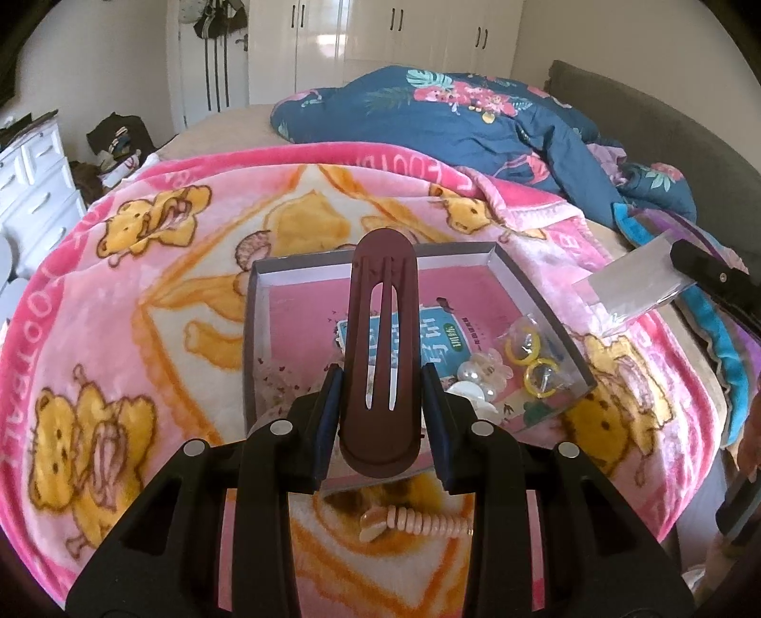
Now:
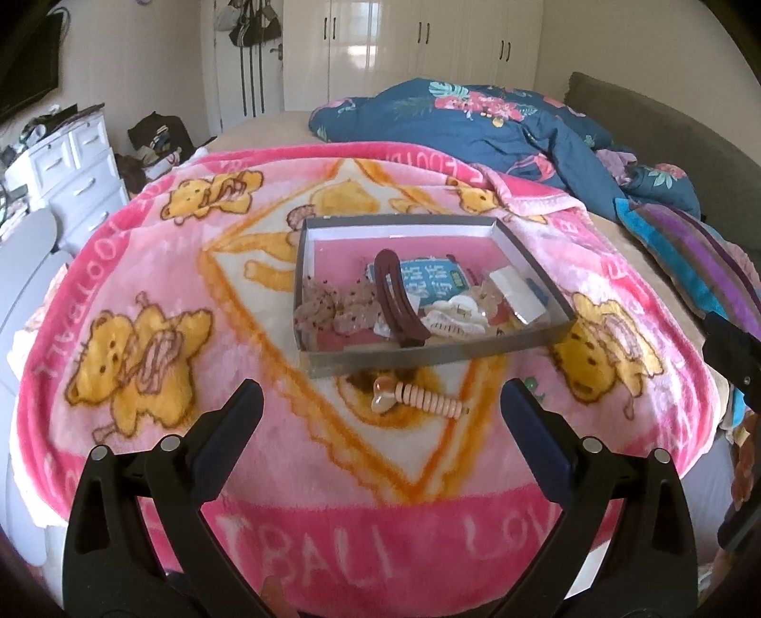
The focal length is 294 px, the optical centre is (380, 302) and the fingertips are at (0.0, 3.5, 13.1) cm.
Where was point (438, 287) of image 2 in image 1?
[431, 352]
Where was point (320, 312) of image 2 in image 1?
[280, 403]
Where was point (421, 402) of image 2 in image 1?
[419, 529]
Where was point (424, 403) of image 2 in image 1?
[422, 530]
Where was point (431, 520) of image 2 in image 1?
out of view
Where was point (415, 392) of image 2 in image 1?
[412, 519]
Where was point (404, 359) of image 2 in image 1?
[395, 477]
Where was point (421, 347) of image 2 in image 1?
[415, 457]
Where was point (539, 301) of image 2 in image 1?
[552, 362]
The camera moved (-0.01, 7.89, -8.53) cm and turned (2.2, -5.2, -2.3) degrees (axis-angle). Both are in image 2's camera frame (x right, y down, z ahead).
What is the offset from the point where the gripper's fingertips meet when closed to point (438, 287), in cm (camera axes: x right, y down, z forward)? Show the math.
Match in image 1: (431, 352)
Lens distortion: small
Without the rotation = (431, 352) rotated by (-2.2, 5.2, 2.3) degrees = (457, 367)
Shift in y = 367 − 287 = 80 px
Pixels from centre = 367 − 302 = 65 px
Depth = (focal length × move down − pixels from centre × move ahead) ÷ shift = (294 × 7.89 − 65 × (-8.53)) ÷ 80 = (2319.66 − (-554.45)) ÷ 80 = 2874.11 ÷ 80 = 35.9 cm
Right of the camera = (x − centre x) × depth ÷ focal length = (438 − 380) × 35.9 ÷ 294 = 7.1 cm
Down from the camera = (y − centre y) × depth ÷ focal length = (287 − 302) × 35.9 ÷ 294 = -1.8 cm
From the fingertips = (right, down, depth) − fingertips = (7.1, -1.8, 35.9) − (0.0, 3.5, 13.1) = (7.1, -5.3, 22.8) cm
Between the fingers? no
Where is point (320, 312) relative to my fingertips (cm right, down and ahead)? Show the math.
Match in image 1: (280, 403)
Lens distortion: too large to triangulate
Depth by eye ≈ 26.9 cm
Right of the camera ≈ -5.6 cm
Down from the camera ≈ 0.8 cm
From the fingertips = (right, down, depth) − fingertips = (-5.6, 0.8, 26.9) − (0.0, 3.5, 13.1) = (-5.6, -2.7, 13.8) cm
Between the fingers? no
